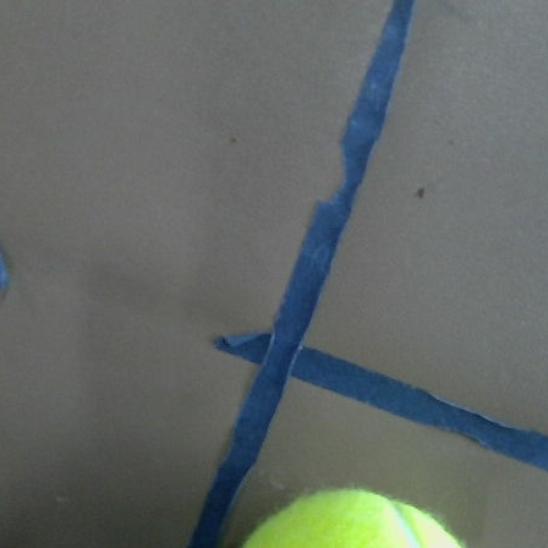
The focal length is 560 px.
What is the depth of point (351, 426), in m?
0.170
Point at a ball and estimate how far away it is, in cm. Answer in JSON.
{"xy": [341, 537], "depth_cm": 12.8}
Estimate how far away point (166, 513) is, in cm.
17.3
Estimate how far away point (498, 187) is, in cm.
16.4
